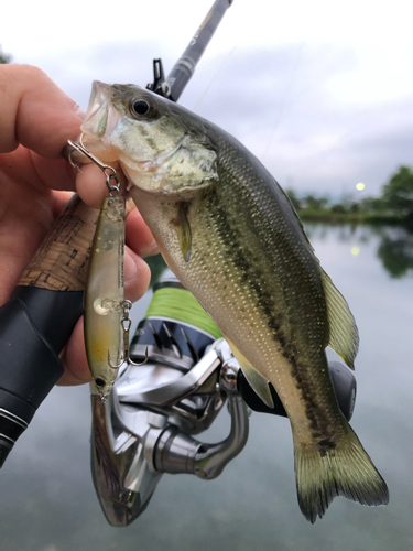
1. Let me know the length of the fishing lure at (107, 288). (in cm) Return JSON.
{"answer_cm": 9.0}
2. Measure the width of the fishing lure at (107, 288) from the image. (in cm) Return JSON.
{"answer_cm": 1.3}
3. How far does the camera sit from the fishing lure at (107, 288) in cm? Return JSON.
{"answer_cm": 15.6}
